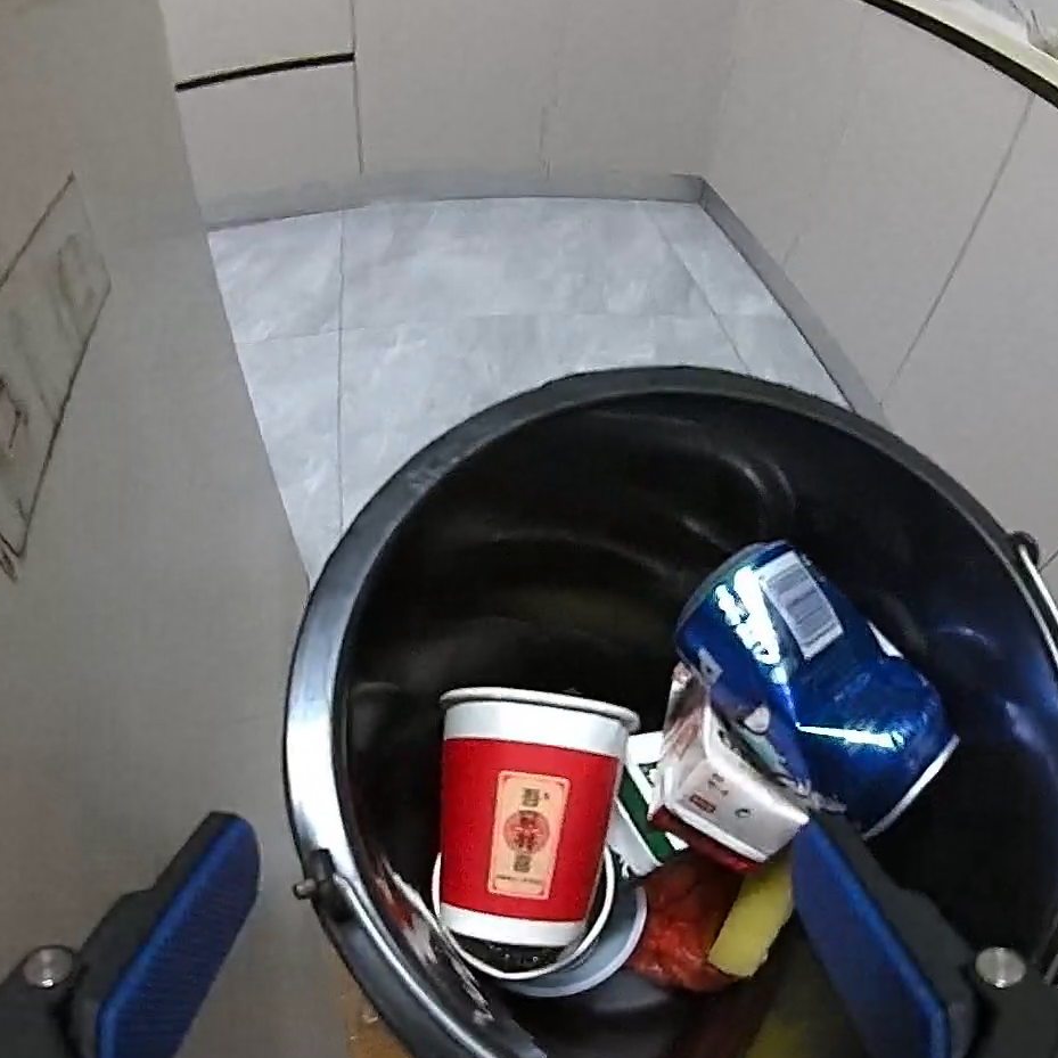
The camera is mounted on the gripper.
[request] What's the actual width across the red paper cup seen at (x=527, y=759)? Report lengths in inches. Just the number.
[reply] 2.2
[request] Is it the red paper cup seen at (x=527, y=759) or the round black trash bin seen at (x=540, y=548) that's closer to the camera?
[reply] red paper cup
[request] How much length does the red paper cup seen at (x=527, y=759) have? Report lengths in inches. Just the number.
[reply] 3.3
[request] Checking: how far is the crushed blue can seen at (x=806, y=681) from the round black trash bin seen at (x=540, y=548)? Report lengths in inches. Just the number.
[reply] 4.3
